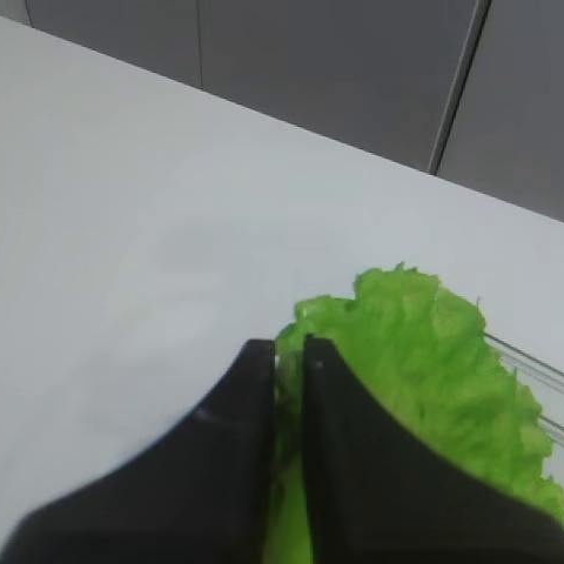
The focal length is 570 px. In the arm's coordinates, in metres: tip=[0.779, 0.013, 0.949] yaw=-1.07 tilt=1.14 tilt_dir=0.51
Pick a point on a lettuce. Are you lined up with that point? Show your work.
Lettuce: at (441, 375)
Going straight down, the gripper lands at: (287, 556)
Error right in the image: about 0.040 m
Error up in the image: about 0.017 m
Image right, in the arm's axes = (cos(yaw), sin(yaw)) = (cos(-1.07), sin(-1.07)) = (0.480, -0.877)
Image up, in the arm's axes = (-sin(yaw), cos(yaw)) = (0.877, 0.480)
Move = error right * image right + error up * image up = 0.040 * (0.480, -0.877) + 0.017 * (0.877, 0.480) = (0.034, -0.027) m
Target = tip + move = (0.779, 0.013) + (0.034, -0.027) = (0.813, -0.014) m
Length of the move = sqrt(0.034^2 + (-0.027)^2) = 0.043 m
Lined up (within 0.02 m)? 0.043 >= 0.02, so no
